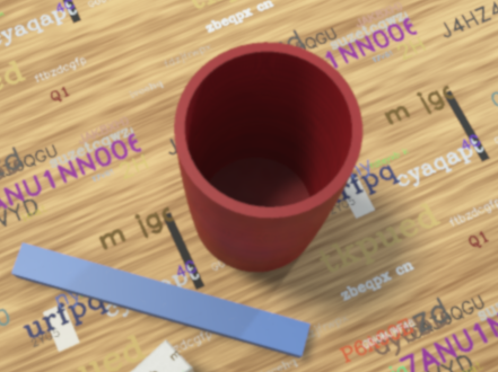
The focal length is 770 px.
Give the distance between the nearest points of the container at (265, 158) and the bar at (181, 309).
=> About 16 millimeters.
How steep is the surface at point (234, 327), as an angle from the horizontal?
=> About 0°.
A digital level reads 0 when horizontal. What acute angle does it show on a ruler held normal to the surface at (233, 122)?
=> About 2°.
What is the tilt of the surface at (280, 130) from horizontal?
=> About 88°.
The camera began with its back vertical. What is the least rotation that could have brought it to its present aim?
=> About 71°.
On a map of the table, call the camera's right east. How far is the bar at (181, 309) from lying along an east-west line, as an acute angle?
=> About 15°.
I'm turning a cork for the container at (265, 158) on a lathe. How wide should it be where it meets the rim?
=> About 59 millimeters.
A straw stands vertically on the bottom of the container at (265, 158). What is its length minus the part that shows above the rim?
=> About 98 millimeters.
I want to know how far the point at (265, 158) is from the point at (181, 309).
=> About 85 millimeters.
